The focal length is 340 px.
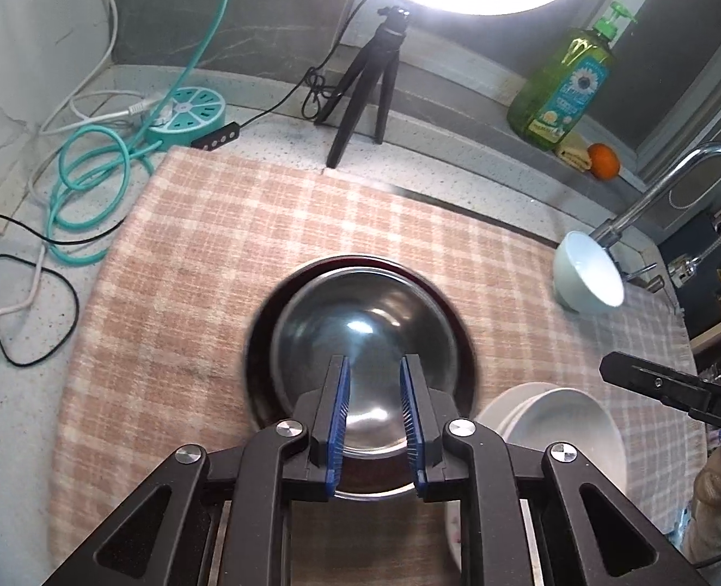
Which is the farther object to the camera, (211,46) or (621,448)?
(211,46)

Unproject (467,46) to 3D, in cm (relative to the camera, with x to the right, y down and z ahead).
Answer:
(17.3, -40.7, 42.3)

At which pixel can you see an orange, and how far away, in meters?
(603,160), 0.454 meters

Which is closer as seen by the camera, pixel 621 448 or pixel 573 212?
pixel 621 448

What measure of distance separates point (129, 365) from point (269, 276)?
136mm

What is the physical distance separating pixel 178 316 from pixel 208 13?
0.392 metres

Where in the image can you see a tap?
(665, 182)

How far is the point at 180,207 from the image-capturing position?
0.271 m

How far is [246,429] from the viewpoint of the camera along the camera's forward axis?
21.1 centimetres

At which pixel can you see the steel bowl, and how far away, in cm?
(367,335), 20.6 cm

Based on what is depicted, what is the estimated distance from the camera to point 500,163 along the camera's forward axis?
18.46 inches

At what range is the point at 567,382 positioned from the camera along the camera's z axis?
0.307 metres

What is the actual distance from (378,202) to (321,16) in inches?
10.08

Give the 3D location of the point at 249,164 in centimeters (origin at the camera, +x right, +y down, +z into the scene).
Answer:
(-11.7, -13.2, 31.7)

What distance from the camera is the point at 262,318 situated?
0.583ft

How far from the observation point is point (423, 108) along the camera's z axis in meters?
0.416

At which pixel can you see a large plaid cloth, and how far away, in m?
(229, 254), 0.266 m

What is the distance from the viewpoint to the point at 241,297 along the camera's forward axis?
9.94 inches

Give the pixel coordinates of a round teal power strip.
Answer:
(188, 112)

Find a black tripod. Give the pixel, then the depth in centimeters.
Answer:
(365, 78), 31.6 centimeters

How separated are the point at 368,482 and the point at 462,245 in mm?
272

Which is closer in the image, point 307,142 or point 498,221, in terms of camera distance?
point 307,142

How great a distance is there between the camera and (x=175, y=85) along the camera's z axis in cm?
27.6
